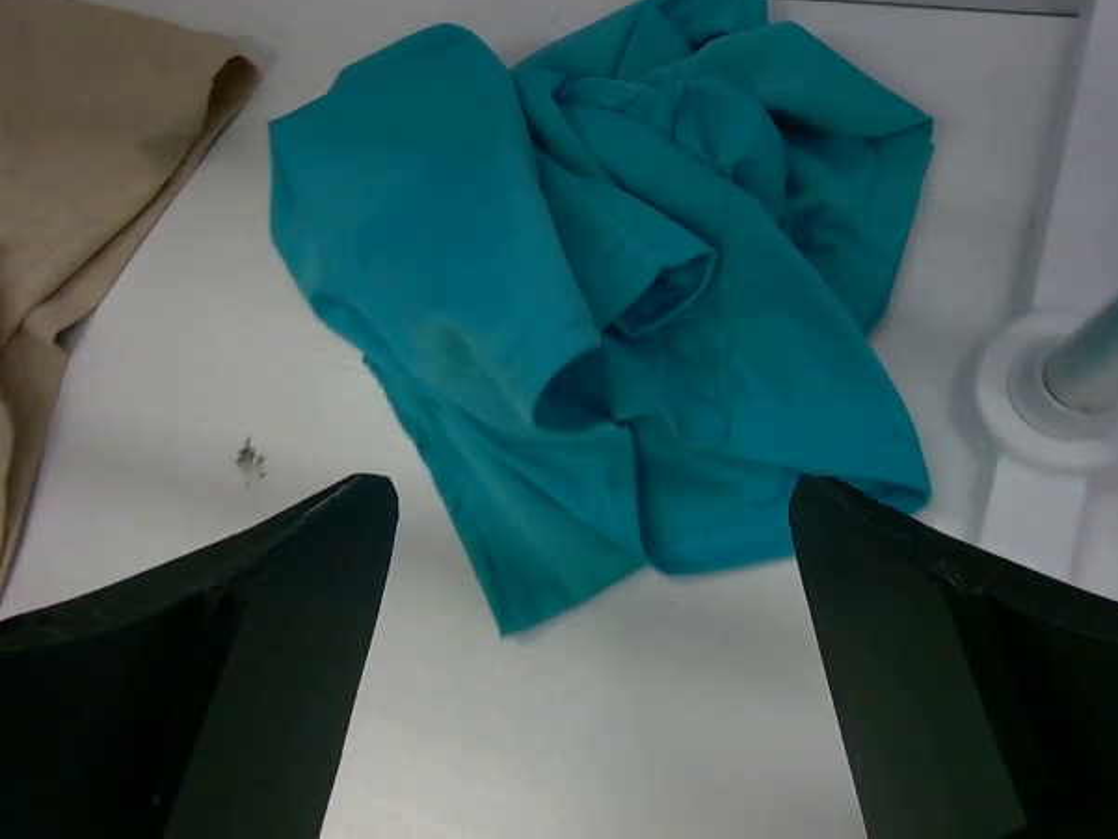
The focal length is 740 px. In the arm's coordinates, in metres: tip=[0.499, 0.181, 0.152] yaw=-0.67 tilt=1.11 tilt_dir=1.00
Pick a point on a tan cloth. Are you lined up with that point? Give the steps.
Tan cloth: pixel (118, 99)
Where the gripper would land if lowered straight down: (669, 529)
Gap right in the picture ≈ -0.289 m
Gap up in the picture ≈ 0.231 m
Picture right, in the arm's axes = (cos(yaw), sin(yaw)) = (cos(-0.67), sin(-0.67)) = (0.784, -0.621)
Picture up, in the arm's axes = (-sin(yaw), cos(yaw)) = (0.621, 0.784)
Move = gap right · picture right + gap up · picture up = -0.289 · (0.784, -0.621) + 0.231 · (0.621, 0.784) = (-0.083, 0.361) m
New position = tip + move = (0.499, 0.181) + (-0.083, 0.361) = (0.416, 0.542) m
Length of the move = √((-0.083)² + 0.361²) = 0.370 m
Lined up (within 0.02 m)? 0.370 ≥ 0.02, so no
